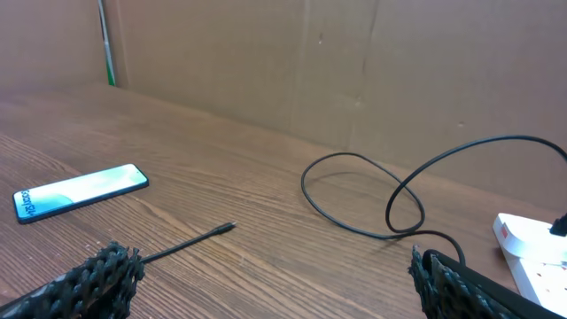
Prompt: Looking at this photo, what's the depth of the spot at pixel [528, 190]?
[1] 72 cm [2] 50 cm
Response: 2

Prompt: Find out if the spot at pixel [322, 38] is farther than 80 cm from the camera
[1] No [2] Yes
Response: 1

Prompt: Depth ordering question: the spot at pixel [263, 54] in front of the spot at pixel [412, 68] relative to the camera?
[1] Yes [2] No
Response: 2

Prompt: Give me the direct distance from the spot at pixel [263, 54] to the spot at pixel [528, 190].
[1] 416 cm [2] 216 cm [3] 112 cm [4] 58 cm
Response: 4

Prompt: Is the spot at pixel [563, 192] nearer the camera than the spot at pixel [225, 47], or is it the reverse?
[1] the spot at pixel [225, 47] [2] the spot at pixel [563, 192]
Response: 2

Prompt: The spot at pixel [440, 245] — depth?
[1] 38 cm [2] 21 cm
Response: 1

